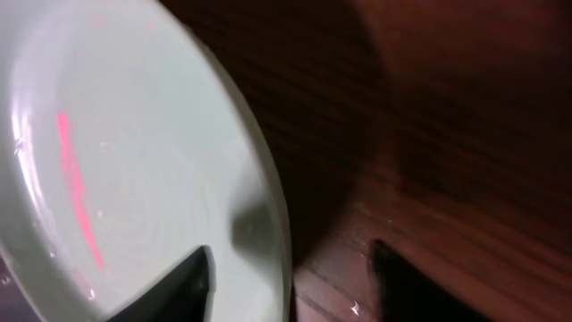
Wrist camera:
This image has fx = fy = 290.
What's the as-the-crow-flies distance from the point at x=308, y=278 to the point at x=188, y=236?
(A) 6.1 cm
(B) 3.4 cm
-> A
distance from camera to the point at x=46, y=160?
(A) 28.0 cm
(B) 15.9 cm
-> B
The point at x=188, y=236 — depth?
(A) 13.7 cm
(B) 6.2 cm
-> A
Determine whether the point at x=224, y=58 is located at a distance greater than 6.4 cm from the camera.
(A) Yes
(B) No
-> A
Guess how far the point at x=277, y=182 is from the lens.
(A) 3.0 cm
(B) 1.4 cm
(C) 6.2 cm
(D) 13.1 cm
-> D
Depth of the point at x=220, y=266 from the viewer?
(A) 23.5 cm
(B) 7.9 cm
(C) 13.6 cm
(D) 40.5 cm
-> C
